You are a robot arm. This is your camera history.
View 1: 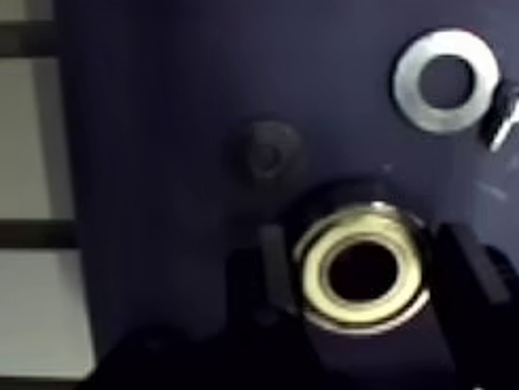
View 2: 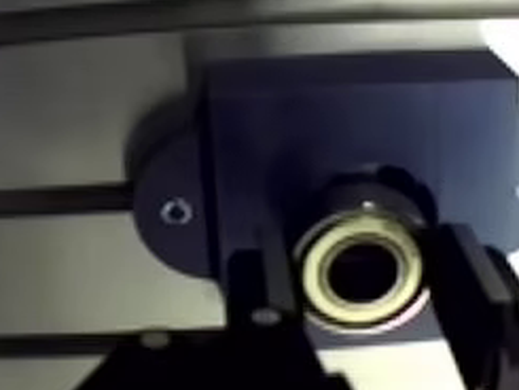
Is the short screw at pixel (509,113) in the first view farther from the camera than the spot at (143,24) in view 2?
no
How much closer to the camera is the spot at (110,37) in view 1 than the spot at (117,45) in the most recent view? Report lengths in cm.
3.9
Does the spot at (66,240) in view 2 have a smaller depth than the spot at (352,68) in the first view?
no
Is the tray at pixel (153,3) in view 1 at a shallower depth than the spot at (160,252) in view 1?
yes
